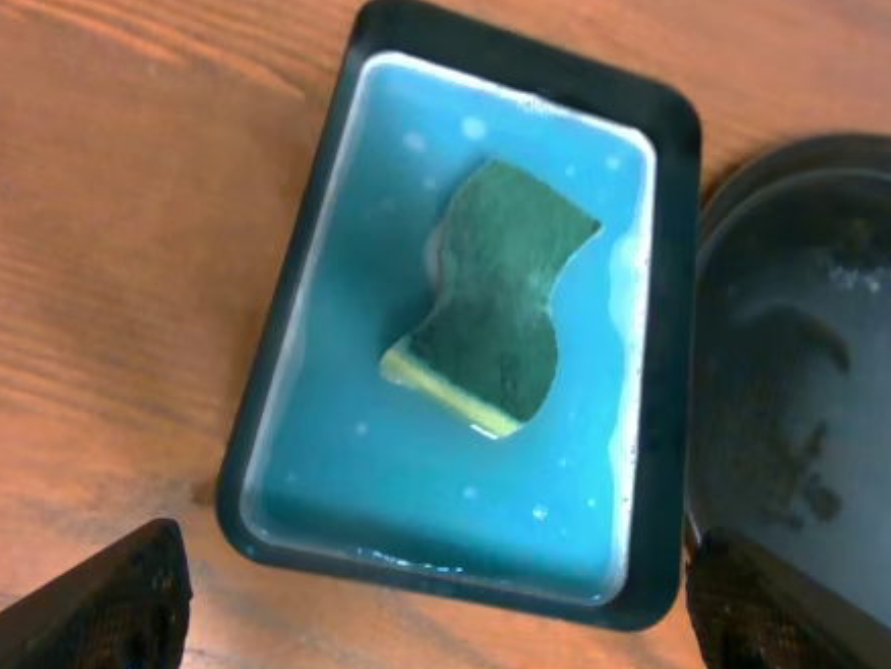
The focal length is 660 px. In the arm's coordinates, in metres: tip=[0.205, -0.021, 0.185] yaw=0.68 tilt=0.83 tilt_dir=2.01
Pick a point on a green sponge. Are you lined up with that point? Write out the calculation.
Green sponge: at (472, 356)
Where the gripper would land if lowered straight down: (318, 556)
Offset right in the picture ≈ 0.057 m
Offset up in the picture ≈ 0.081 m
Picture right, in the arm's axes = (cos(yaw), sin(yaw)) = (cos(0.68), sin(0.68)) = (0.778, 0.629)
Picture up, in the arm's axes = (-sin(yaw), cos(yaw)) = (-0.629, 0.778)
Move = offset right · picture right + offset up · picture up = 0.057 · (0.778, 0.629) + 0.081 · (-0.629, 0.778) = (-0.007, 0.099) m
Target = tip + move = (0.205, -0.021) + (-0.007, 0.099) = (0.198, 0.078) m
Length of the move = √((-0.007)² + 0.099²) = 0.099 m
Lined up (within 0.02 m)? 0.099 ≥ 0.02, so no
